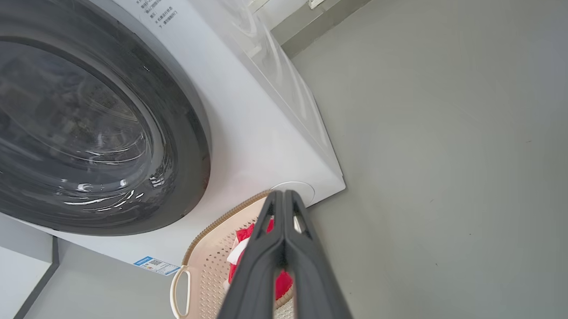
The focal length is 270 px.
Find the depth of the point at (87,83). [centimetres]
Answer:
35.2 cm
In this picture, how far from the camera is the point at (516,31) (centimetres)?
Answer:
52.6 cm
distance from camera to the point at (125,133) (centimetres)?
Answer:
42.6 cm
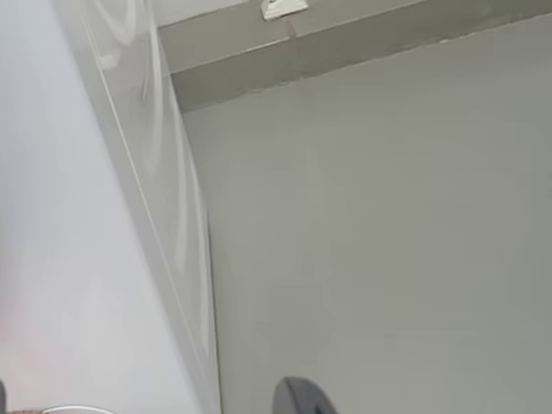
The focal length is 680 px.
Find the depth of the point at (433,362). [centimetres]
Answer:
62.4 cm
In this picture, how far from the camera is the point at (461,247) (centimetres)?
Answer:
74.4 cm
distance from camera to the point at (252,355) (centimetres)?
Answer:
67.1 cm
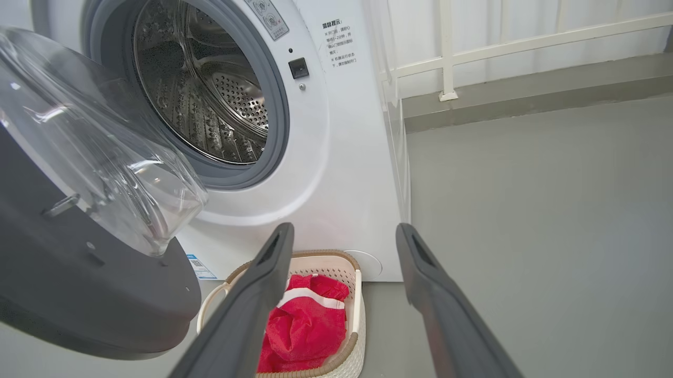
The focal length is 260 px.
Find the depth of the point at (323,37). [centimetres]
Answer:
28.0 cm
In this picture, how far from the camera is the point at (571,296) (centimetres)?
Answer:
42.5 cm
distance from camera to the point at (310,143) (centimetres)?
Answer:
38.3 cm
